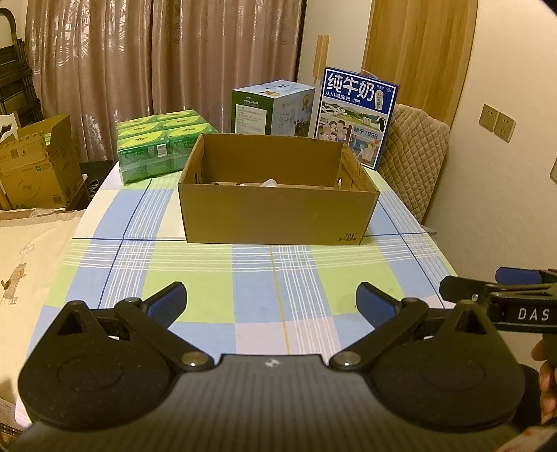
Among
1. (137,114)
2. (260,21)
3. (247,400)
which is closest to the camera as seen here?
(247,400)

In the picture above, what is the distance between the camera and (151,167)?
593mm

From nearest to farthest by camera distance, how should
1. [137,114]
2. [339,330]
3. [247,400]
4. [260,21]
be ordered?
[247,400]
[339,330]
[260,21]
[137,114]

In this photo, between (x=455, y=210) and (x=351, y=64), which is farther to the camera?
(x=455, y=210)

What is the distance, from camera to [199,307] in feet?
1.18

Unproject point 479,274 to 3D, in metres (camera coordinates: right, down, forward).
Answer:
(0.819, 0.208, 0.767)

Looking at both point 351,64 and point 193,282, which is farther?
point 351,64

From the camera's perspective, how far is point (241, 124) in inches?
25.33

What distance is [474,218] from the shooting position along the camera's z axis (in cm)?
80.2

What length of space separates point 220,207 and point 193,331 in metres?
0.20

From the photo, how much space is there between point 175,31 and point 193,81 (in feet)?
1.16

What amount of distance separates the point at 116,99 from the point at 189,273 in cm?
149.8

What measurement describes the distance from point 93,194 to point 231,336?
1.45 metres

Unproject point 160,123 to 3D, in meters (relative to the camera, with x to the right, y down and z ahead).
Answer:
(-0.320, -0.282, 0.660)

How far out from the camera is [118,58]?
1.13 m

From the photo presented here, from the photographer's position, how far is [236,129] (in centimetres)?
66.2

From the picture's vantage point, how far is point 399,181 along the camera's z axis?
92.1 cm

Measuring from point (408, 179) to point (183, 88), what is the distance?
4.270 ft

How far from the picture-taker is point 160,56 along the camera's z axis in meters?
1.14

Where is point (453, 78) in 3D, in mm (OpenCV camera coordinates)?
(722, -572, 728)

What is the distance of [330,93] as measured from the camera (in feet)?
2.30

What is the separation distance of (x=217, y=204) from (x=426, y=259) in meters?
0.43
